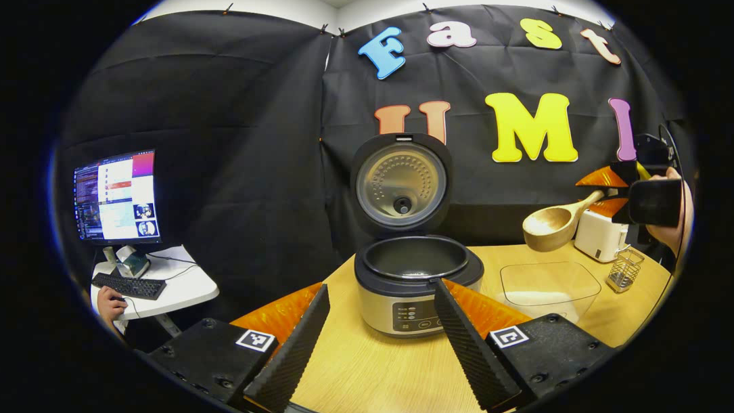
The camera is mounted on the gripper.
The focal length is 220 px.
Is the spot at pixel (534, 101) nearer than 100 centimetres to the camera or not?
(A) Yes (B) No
(A) Yes
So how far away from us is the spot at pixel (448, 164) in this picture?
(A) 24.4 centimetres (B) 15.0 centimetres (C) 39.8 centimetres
(C) 39.8 centimetres
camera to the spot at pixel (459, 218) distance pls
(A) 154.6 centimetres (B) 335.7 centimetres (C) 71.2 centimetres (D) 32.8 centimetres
(C) 71.2 centimetres
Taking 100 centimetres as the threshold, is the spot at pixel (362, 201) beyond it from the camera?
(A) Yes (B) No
(B) No
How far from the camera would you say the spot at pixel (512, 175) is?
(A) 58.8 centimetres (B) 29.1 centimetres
(A) 58.8 centimetres
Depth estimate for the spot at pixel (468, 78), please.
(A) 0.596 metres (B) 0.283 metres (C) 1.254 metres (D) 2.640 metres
(A) 0.596 metres
